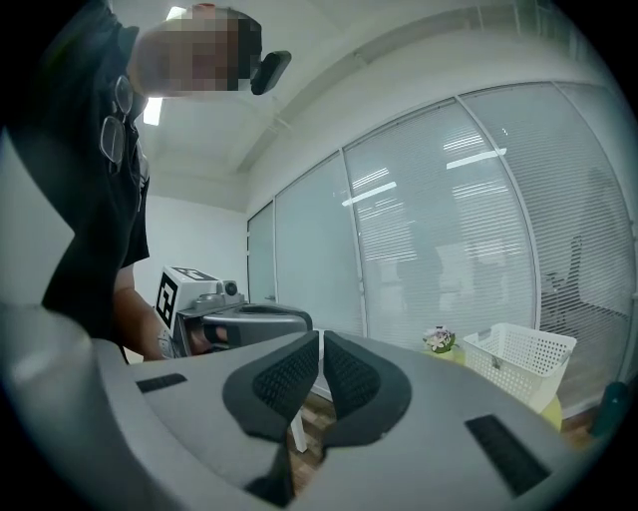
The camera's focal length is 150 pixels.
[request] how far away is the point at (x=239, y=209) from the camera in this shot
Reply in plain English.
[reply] The point at (x=239, y=209) sits 249 centimetres from the camera.
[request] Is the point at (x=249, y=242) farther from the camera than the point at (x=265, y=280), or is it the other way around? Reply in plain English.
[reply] Given the point at (x=249, y=242) and the point at (x=265, y=280), the farther one from the lens is the point at (x=249, y=242).
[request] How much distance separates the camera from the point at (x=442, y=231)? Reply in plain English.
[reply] The camera is separated from the point at (x=442, y=231) by 72 centimetres.
